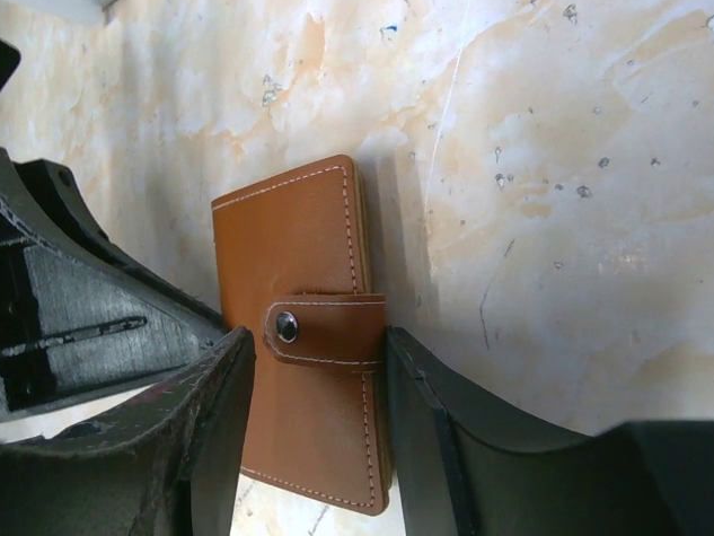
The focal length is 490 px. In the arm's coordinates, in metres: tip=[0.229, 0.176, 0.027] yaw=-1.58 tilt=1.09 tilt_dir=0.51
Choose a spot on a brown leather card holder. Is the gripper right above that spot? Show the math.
Brown leather card holder: pixel (289, 222)
Going straight down, the gripper lands at: (321, 335)
Gap right in the image ≈ -0.016 m
Gap up in the image ≈ 0.036 m
Image right, in the arm's axes = (cos(yaw), sin(yaw)) = (cos(-1.58), sin(-1.58)) = (-0.009, -1.000)
Image up, in the arm's axes = (-sin(yaw), cos(yaw)) = (1.000, -0.009)
Move = gap right × image right + gap up × image up = -0.016 × (-0.009, -1.000) + 0.036 × (1.000, -0.009) = (0.036, 0.016) m
New position = tip + move = (0.229, 0.176) + (0.036, 0.016) = (0.265, 0.192) m
Length of the move = √(0.036² + 0.016²) = 0.039 m
Lined up (within 0.02 m)? 0.039 ≥ 0.02, so no
